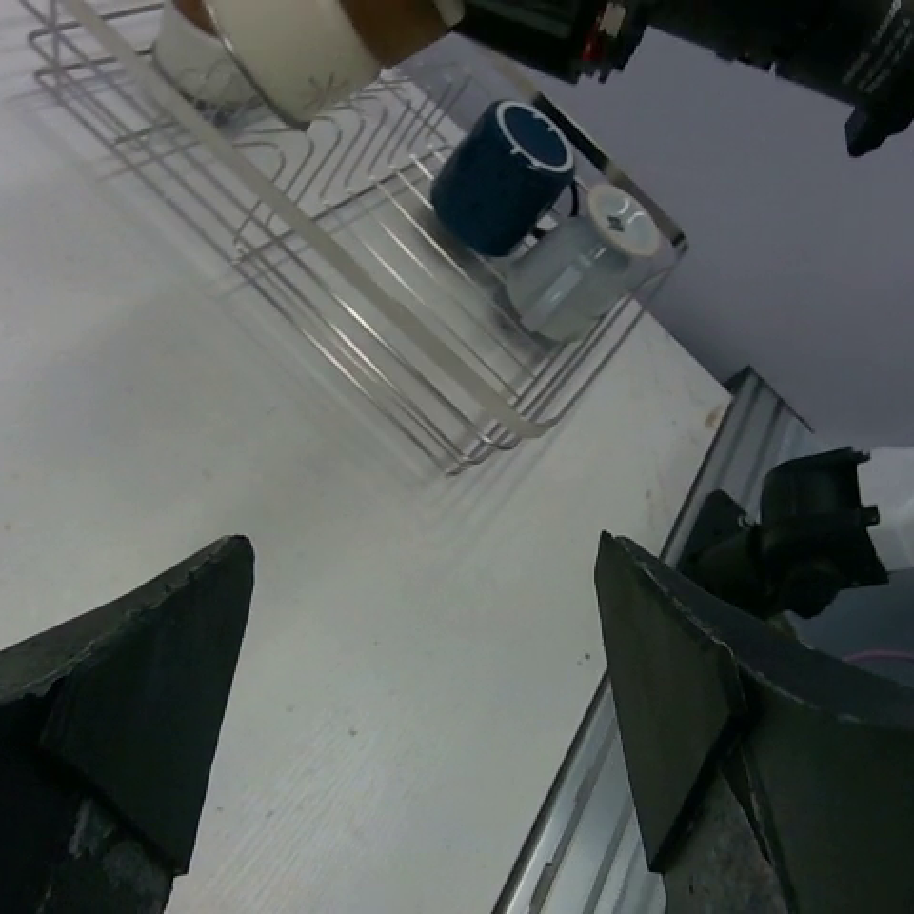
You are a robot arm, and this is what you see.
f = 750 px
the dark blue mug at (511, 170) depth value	21.4 in
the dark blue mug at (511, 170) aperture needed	4.4 in
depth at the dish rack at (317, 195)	22.3 in
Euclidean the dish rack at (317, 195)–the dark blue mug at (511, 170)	5.9 in
